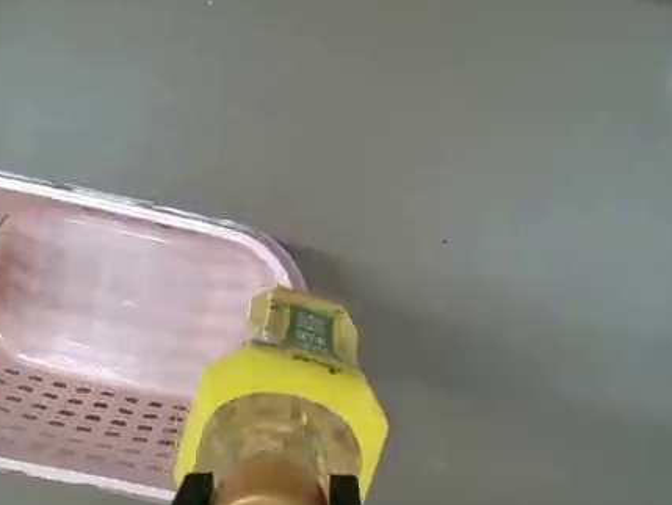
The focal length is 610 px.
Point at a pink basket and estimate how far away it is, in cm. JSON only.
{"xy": [32, 326], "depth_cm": 56.1}
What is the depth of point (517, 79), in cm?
56.4
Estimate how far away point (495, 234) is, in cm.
58.4
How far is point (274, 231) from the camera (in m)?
0.569
